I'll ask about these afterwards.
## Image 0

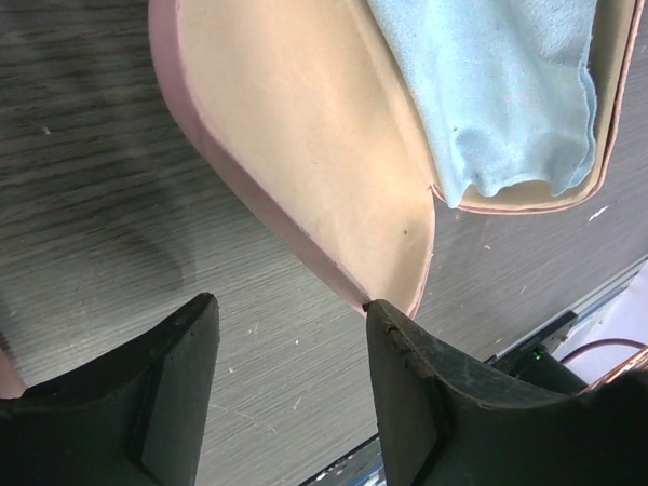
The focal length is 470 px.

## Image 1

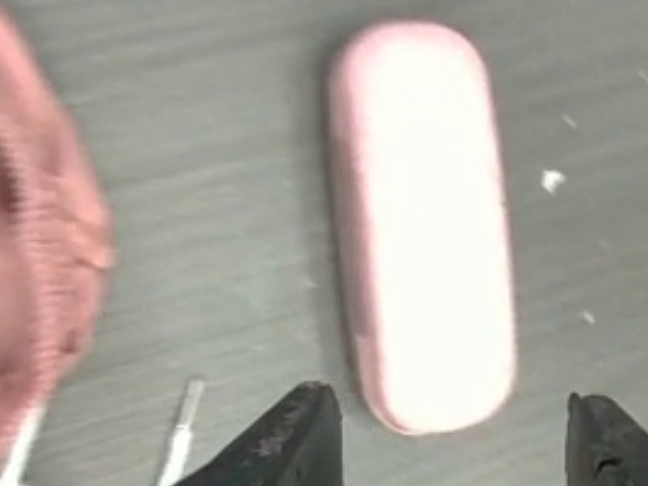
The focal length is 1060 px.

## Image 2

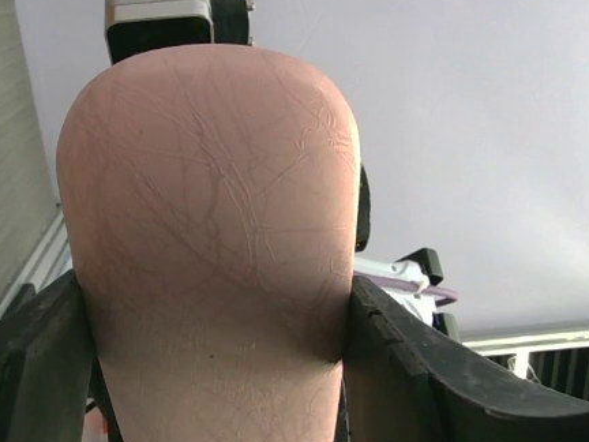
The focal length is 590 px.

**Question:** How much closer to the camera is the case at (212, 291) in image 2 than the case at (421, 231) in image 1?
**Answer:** 28.2 centimetres

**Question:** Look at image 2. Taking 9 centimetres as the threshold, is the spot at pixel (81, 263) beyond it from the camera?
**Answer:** yes

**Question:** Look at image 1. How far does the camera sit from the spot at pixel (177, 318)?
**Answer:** ~41.2 centimetres

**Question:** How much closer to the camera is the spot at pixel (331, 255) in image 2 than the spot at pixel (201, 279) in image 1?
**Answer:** 29.4 centimetres

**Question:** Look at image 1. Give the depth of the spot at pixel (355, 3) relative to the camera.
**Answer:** ~43.6 centimetres

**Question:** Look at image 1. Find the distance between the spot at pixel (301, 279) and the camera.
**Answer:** ~42.6 centimetres

